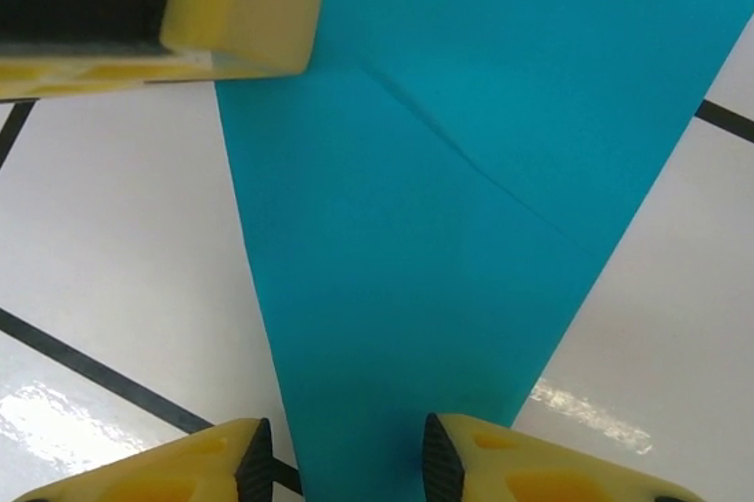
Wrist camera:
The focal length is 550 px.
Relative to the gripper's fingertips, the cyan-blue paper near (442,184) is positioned 18 mm right, 35 mm up and 32 mm forward.
